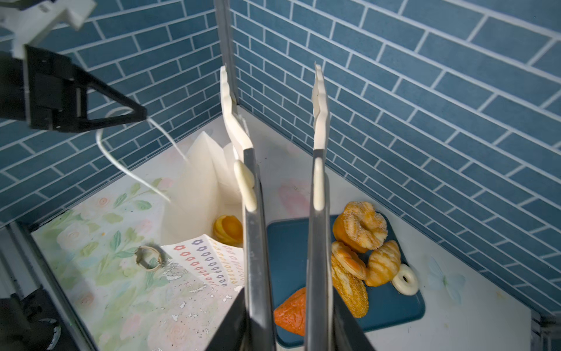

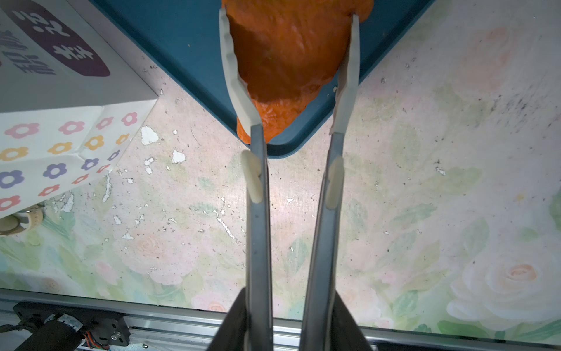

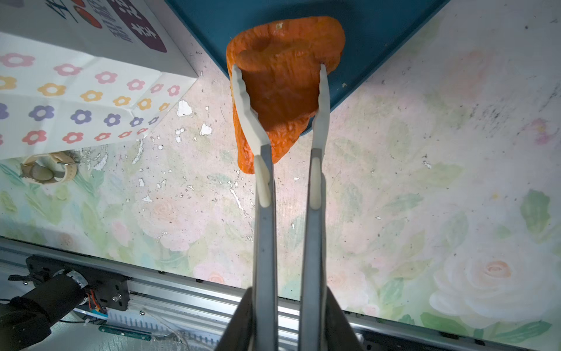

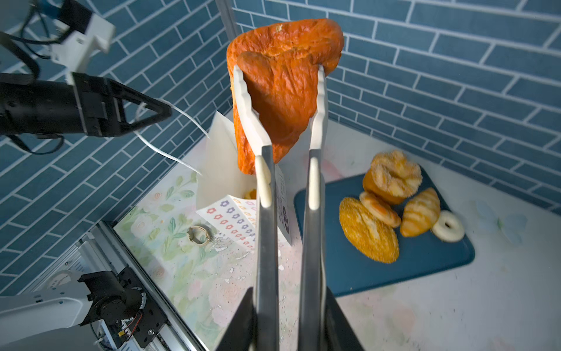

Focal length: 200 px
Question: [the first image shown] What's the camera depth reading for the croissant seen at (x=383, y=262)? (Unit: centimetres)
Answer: 49.0 centimetres

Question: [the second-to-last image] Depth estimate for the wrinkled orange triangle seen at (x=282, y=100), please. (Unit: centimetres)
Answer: 14.3 centimetres

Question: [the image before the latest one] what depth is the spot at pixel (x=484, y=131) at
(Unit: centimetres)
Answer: 20.6 centimetres

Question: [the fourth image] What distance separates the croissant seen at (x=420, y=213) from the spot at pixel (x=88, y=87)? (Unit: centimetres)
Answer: 62.0 centimetres

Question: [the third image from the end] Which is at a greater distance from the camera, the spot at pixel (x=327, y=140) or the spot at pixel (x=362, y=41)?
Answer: the spot at pixel (x=327, y=140)

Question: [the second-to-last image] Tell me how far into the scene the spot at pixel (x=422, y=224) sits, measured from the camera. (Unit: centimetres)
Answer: 24.4 centimetres

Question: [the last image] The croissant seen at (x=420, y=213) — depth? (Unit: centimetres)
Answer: 46.2 centimetres

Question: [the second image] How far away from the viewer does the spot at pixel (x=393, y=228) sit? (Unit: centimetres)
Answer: 21.8 centimetres

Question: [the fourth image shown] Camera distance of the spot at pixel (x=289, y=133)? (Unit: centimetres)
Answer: 16.3 centimetres

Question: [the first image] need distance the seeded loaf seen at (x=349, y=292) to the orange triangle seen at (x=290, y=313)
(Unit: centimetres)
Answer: 14.1 centimetres

